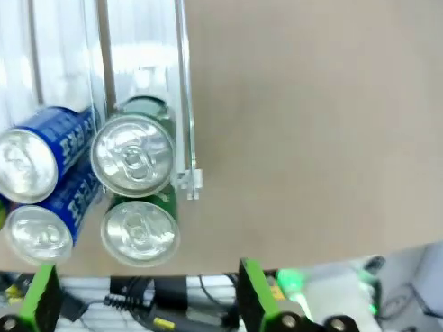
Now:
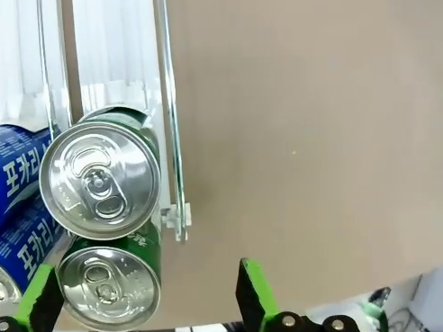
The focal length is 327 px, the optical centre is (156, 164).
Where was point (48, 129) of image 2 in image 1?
[89, 109]
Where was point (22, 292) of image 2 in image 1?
[71, 236]
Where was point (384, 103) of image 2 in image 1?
[377, 92]
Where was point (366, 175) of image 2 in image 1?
[356, 154]
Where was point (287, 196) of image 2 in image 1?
[285, 167]
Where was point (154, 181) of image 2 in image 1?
[172, 156]
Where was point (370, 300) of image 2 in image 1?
[365, 267]
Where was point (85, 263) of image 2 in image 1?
[125, 213]
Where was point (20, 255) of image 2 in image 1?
[69, 207]
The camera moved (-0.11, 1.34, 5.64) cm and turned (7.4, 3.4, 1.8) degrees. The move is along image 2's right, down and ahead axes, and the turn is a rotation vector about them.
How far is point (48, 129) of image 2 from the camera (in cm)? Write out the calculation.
Same point in image 1: (89, 109)
Lens distortion: too large to triangulate
Depth by eye ≈ 23.0 cm
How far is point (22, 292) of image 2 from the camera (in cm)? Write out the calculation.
Same point in image 1: (71, 236)
Lens distortion: too large to triangulate
Depth by eye ≈ 14.9 cm
